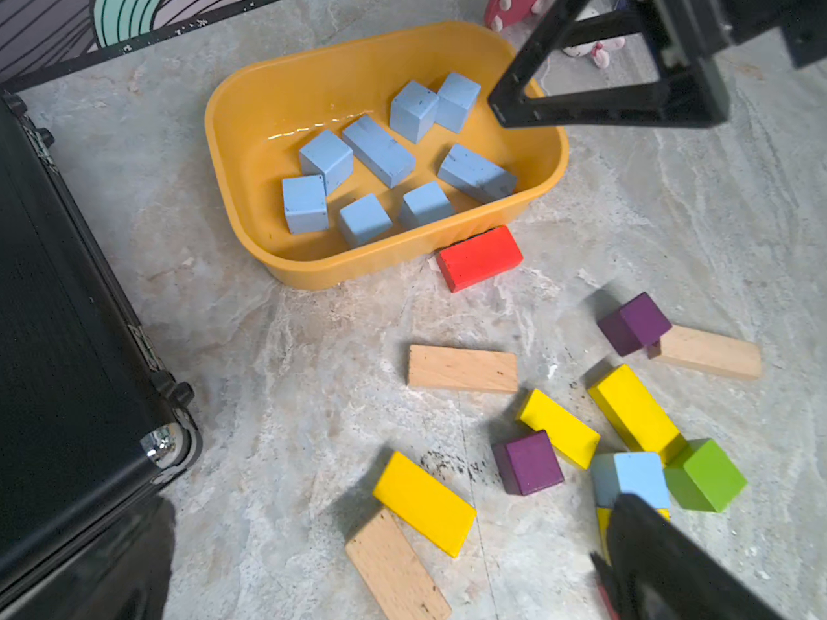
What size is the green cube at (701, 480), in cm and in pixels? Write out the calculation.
True span ≈ 4.2 cm
Edges: (680, 505), (726, 454)
Span in pixels = √((726 - 680)² + (505 - 454)²) = 69 px
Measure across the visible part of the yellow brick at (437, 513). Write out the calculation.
True span ≈ 6.0 cm
Edges: (384, 472), (467, 536)
Span in pixels = √((467 - 384)² + (536 - 472)²) = 105 px
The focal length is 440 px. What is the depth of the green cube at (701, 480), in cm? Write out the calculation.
Depth = focal length · true span / span in pixels = 440 · 4.2 / 69 = 26.8 cm
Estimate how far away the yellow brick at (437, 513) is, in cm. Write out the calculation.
Depth = focal length · true span / span in pixels = 440 · 6.0 / 105 = 25.1 cm
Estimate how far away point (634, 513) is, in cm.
8.7
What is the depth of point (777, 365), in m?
0.336
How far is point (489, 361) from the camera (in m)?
0.303
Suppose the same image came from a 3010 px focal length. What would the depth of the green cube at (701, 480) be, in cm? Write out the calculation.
Depth = focal length · true span / span in pixels = 3010 · 4.2 / 69 = 183.2 cm
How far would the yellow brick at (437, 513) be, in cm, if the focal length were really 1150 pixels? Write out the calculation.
Depth = focal length · true span / span in pixels = 1150 · 6.0 / 105 = 65.7 cm
